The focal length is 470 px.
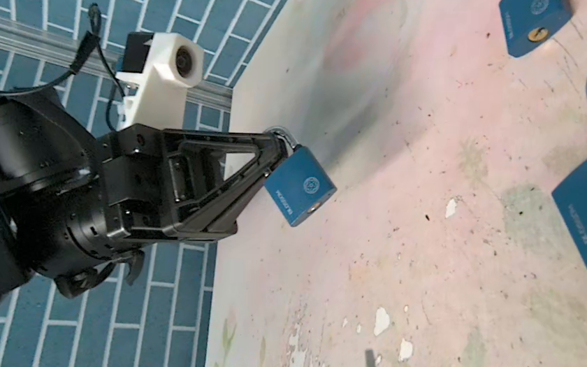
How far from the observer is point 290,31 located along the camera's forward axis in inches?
26.22

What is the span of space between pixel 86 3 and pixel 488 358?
0.762 metres

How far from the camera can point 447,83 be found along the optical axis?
0.316 meters

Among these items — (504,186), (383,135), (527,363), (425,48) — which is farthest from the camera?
(383,135)

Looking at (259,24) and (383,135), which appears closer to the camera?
(383,135)

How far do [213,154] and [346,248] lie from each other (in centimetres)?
14.7

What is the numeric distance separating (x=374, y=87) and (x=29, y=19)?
25.54 inches

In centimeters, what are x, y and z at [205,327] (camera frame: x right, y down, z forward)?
(-13.4, 22.4, 83.0)

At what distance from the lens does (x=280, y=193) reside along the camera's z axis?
0.957 feet

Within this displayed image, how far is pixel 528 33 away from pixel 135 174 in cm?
23.8

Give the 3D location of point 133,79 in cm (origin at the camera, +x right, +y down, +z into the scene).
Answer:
(-10.2, -6.5, 34.4)

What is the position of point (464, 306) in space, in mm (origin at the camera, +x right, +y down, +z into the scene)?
(101, 68, 263)

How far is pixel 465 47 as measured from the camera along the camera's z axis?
0.998ft

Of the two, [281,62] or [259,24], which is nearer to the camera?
[281,62]

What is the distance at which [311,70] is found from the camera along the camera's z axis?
0.567 meters

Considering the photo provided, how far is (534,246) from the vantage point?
8.82 inches

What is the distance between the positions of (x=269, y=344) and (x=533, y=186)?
0.374 m

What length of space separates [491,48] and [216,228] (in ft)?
0.689

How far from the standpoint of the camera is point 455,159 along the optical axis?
293mm

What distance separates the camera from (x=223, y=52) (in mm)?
863

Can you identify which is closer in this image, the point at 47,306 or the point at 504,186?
the point at 504,186

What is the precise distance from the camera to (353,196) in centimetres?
41.4

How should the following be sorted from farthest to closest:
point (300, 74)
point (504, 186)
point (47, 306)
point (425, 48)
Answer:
point (47, 306)
point (300, 74)
point (425, 48)
point (504, 186)
